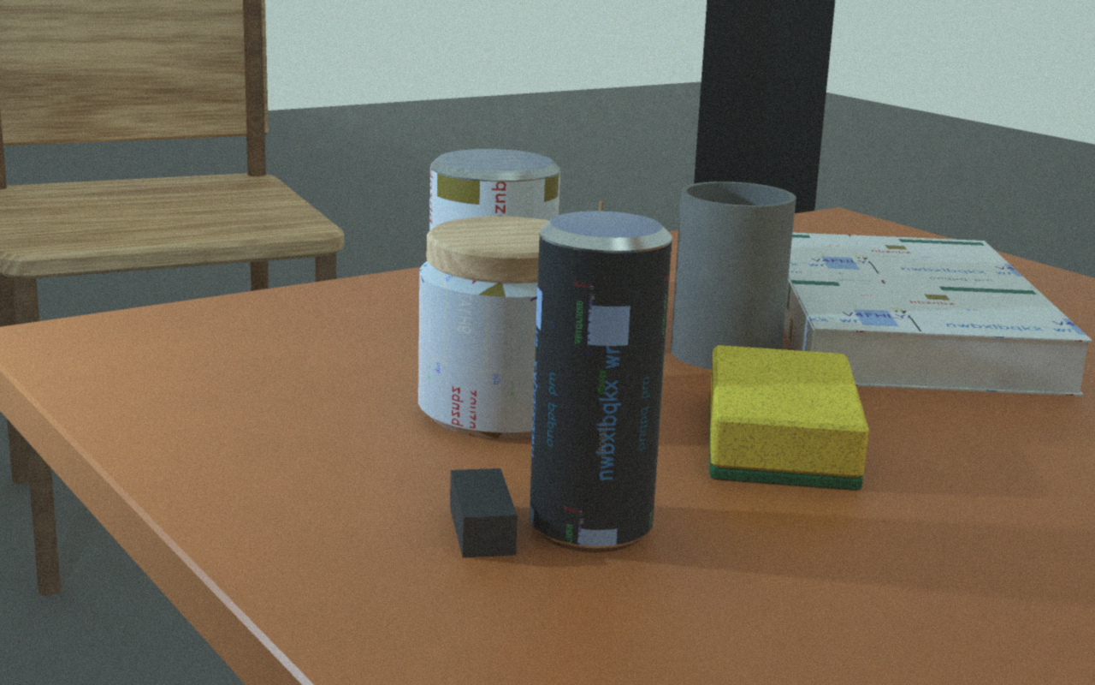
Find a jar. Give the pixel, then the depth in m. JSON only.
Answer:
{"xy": [480, 325], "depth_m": 0.676}

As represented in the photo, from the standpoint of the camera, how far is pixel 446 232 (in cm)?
70.3

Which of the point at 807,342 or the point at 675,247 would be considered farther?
the point at 675,247

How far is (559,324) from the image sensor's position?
0.558 meters

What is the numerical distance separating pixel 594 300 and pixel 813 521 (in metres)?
0.156

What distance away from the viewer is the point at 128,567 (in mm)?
1937

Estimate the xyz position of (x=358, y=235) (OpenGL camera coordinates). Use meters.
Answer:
(-0.500, 0.283, -3.730)

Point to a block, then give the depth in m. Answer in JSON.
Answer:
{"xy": [482, 513], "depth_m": 0.576}

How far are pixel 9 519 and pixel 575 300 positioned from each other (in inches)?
68.11

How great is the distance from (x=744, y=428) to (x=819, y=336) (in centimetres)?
15.4

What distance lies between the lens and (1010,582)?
1.884ft

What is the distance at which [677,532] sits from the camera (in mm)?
607

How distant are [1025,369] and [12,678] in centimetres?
131.0

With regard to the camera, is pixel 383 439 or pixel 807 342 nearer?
pixel 383 439

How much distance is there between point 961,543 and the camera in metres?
0.607

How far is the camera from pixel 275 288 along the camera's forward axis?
3.057ft

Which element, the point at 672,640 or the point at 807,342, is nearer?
the point at 672,640

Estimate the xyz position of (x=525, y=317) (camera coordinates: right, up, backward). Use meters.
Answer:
(-0.010, 0.012, -0.675)

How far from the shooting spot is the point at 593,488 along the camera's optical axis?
573 millimetres
